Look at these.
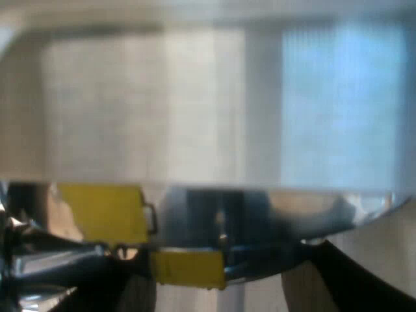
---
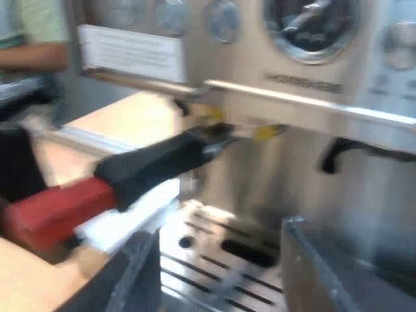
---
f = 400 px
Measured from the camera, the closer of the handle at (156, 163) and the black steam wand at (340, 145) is the handle.
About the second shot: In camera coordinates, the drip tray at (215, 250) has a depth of 37 centimetres.
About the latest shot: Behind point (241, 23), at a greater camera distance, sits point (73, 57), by 6 centimetres.
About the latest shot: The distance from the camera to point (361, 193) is 33 centimetres.
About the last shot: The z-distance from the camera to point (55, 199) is 21 centimetres.
